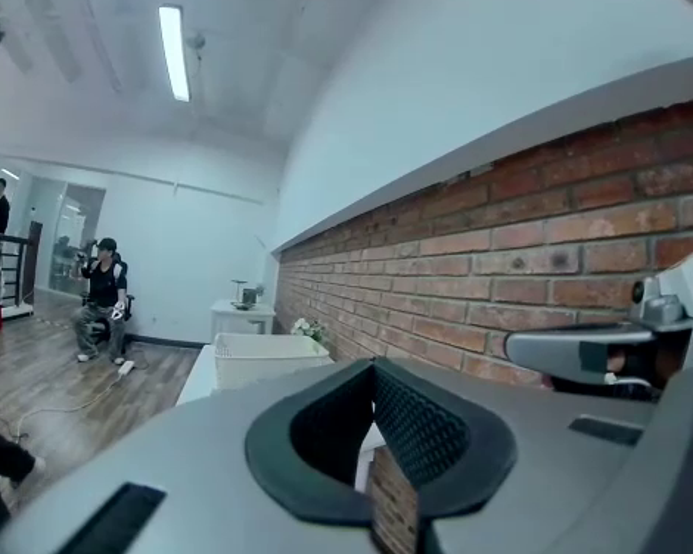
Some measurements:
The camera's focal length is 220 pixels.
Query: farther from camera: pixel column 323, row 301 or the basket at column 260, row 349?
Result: pixel column 323, row 301
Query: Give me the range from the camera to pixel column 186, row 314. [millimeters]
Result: 2691 mm
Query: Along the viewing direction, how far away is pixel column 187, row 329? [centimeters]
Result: 269.9 cm
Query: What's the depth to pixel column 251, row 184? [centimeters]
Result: 297.9 cm
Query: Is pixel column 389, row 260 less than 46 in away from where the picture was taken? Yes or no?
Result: yes
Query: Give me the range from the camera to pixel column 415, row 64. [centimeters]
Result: 51.4 cm
